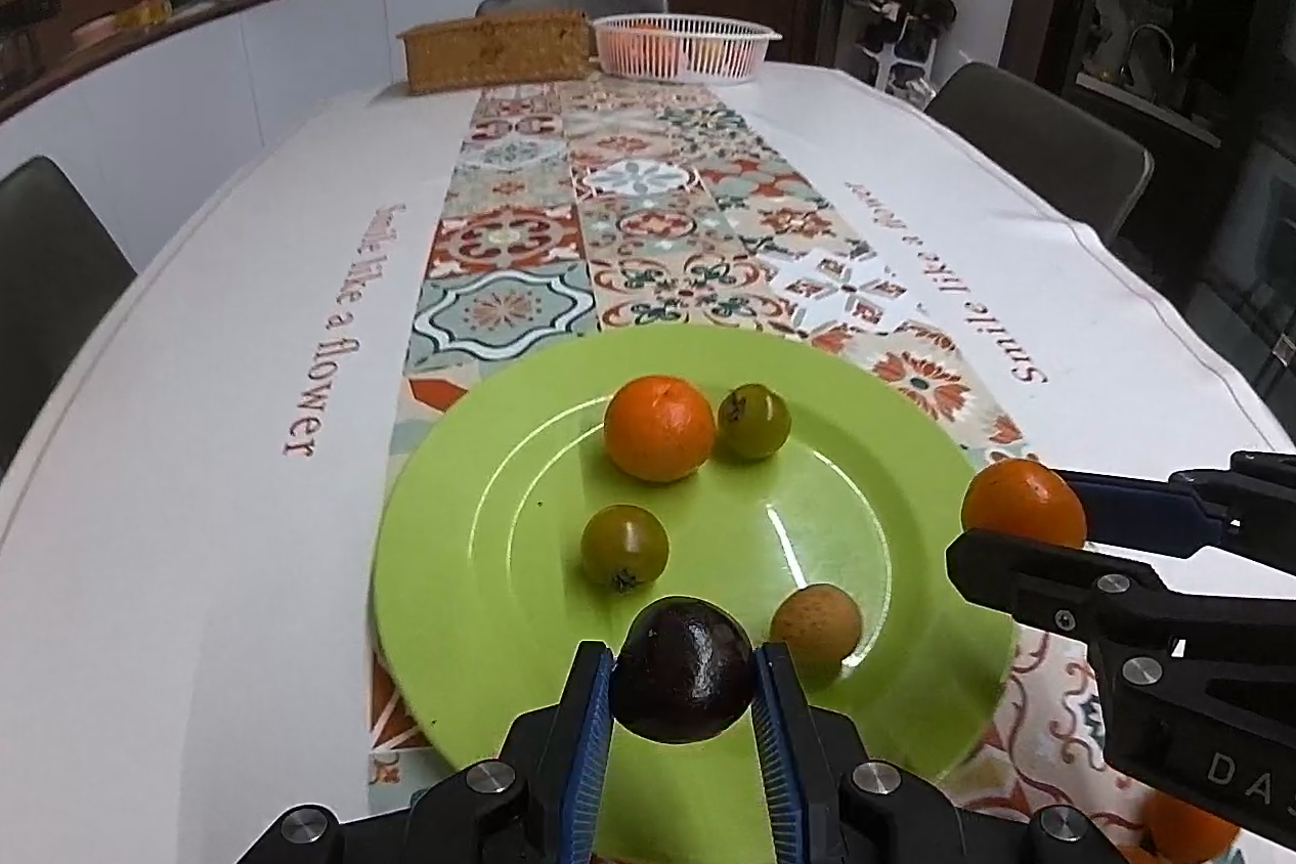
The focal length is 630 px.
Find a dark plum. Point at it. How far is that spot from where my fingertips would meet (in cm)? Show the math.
Where the fingertips would meet: at (681, 664), depth: about 13.1 cm
Dark plum: at (683, 671), depth: about 10.9 cm
Ahead = object depth - fingertip depth = 10.9 - 13.1 = -2.2 cm
Right of the fingertips: about 0.0 cm
Down from the fingertips: about -0.4 cm
Total distance = sqrt(ahead^2 + right^2 + down^2) = sqrt((-2.2)^2 + 0.0^2 + (-0.4)^2) = 2.2 cm
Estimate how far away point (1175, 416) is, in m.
0.309
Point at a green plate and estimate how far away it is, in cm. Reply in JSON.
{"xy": [483, 521], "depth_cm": 21.0}
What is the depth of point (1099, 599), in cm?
9.8
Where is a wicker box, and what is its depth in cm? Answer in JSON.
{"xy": [498, 46], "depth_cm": 65.0}
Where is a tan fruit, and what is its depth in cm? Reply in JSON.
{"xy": [816, 623], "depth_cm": 17.5}
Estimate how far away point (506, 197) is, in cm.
41.9
